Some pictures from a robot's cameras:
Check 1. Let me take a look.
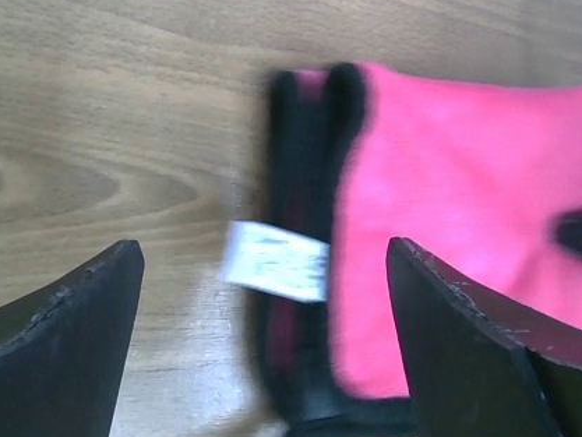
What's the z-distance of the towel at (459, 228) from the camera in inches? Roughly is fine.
The depth of the towel at (459, 228) is 10 inches.
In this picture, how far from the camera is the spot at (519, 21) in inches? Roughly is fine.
From the viewpoint of this photo, the spot at (519, 21) is 11 inches away.
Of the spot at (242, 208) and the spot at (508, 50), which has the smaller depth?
Between the spot at (242, 208) and the spot at (508, 50), the one closer to the camera is the spot at (242, 208).
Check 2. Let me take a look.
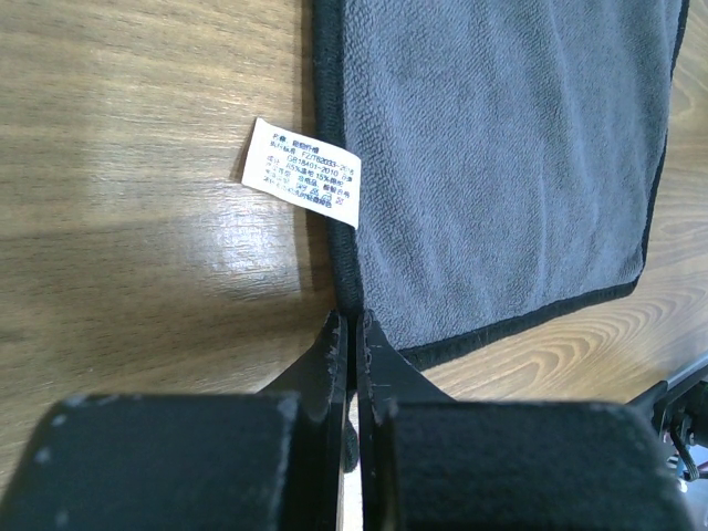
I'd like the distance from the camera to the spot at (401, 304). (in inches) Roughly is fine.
The camera sees the spot at (401, 304) at a depth of 6 inches.
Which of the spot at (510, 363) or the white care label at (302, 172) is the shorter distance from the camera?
Of the spot at (510, 363) and the white care label at (302, 172), the camera is closer to the white care label at (302, 172).
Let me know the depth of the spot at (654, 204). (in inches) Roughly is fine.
The camera is separated from the spot at (654, 204) by 12 inches.
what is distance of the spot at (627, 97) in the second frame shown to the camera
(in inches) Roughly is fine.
The depth of the spot at (627, 97) in the second frame shown is 10 inches.
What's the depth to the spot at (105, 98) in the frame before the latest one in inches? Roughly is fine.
The distance between the lens and the spot at (105, 98) in the frame before the latest one is 7 inches.
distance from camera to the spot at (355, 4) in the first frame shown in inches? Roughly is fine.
Measured from the camera, the spot at (355, 4) in the first frame shown is 9 inches away.
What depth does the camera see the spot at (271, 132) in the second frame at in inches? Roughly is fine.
From the lens, the spot at (271, 132) in the second frame is about 5 inches away.
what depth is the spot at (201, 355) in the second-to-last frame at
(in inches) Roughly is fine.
The spot at (201, 355) in the second-to-last frame has a depth from the camera of 8 inches.
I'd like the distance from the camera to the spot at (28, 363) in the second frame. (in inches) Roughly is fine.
The z-distance from the camera to the spot at (28, 363) in the second frame is 4 inches.
